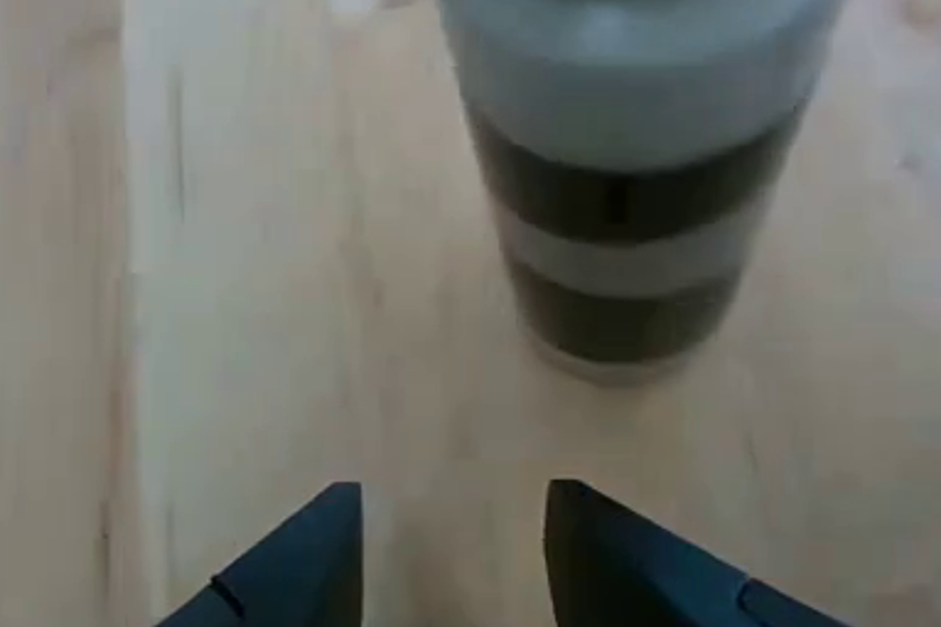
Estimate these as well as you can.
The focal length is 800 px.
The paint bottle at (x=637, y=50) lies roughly 6.8 cm from the fingertips.
